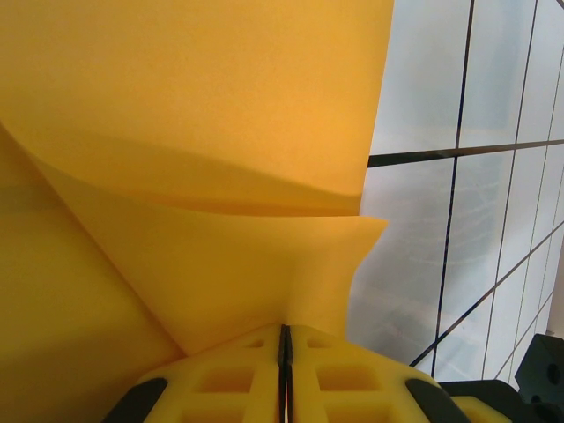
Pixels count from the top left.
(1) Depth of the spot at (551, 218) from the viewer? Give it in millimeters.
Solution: 364
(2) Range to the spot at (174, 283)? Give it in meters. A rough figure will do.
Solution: 0.07
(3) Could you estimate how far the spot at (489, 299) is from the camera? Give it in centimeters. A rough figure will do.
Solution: 25
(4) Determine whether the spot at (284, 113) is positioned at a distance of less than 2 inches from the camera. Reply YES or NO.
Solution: NO
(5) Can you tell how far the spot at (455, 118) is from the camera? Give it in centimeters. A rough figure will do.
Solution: 16
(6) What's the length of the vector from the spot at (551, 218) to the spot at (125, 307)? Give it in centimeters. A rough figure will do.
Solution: 43
